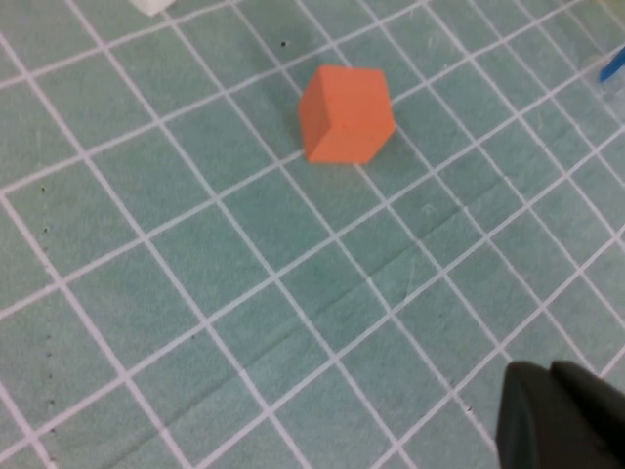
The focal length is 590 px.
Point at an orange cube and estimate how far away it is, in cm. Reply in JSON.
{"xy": [345, 113], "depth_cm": 29.0}
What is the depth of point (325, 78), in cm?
29.4
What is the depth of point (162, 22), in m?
0.32
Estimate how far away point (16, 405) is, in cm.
23.3
